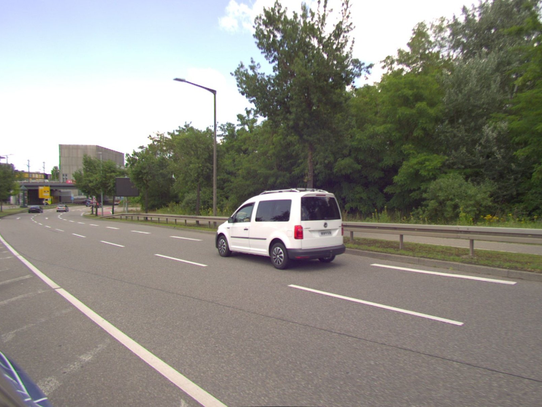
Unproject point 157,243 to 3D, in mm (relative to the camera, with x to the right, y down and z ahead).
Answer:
(-5048, 1719, 15200)

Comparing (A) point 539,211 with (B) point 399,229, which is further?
(A) point 539,211

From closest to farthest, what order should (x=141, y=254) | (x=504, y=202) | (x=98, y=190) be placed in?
(x=141, y=254) → (x=504, y=202) → (x=98, y=190)

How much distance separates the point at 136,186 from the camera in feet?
110

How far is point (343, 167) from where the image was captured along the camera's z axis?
1976 cm

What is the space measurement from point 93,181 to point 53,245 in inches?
1159

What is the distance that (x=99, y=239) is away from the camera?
17381 millimetres

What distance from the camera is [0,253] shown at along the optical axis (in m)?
12.2

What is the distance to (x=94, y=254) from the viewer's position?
11.5 metres

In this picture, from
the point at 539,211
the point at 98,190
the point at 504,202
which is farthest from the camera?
the point at 98,190

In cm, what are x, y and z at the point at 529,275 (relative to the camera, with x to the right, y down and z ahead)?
(504, 136, 643)

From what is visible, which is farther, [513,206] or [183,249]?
[513,206]

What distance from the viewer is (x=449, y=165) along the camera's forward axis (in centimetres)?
1775

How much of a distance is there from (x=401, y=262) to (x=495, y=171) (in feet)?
40.1

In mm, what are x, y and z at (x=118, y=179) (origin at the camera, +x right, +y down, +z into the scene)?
(-18646, -2879, 41910)

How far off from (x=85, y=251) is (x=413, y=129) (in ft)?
58.0

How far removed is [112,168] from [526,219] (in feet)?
136

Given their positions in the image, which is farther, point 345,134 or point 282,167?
point 282,167

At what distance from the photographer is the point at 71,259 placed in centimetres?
1052

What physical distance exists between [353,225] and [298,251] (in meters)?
1.31

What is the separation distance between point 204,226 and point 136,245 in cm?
1100

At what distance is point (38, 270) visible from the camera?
8.65 metres

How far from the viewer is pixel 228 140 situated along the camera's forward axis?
129ft
